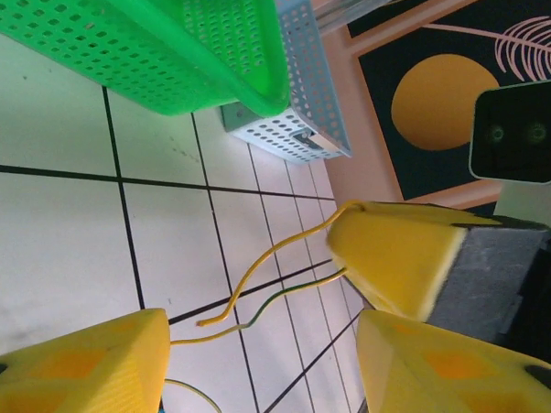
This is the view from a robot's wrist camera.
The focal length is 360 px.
[request] Left or right of the gripper: the green basket at [183, 42]?
A: right
B: left
[reply] B
[request] I'd like the distance from the camera to the blue basket at [307, 133].
A: 39.7 centimeters
B: 27.0 centimeters
C: 18.3 centimeters
D: 12.4 centimeters
[reply] A
[request] Relative to where the hand is now, is the blue basket at [307, 133] left or right?
A: right
B: left
[reply] A
[request] camera to the green basket at [183, 42] distance pls
A: 34.0 centimeters
B: 4.6 centimeters
C: 9.0 centimeters
D: 17.5 centimeters
[reply] D
[request] Report the green basket at [183, 42]'s offset above or below the gripper's aim line in the gripper frame.
A: up: 6.1 centimeters
B: down: 6.1 centimeters
[reply] A
